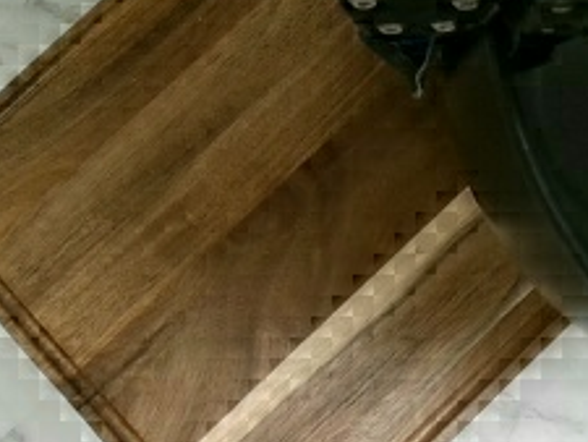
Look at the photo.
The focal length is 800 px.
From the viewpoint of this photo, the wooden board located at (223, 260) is 44.9cm away.
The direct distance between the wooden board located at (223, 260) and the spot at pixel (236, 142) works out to 6.8cm.
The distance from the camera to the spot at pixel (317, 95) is 46.4cm.
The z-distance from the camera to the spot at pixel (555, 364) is 44.0cm.
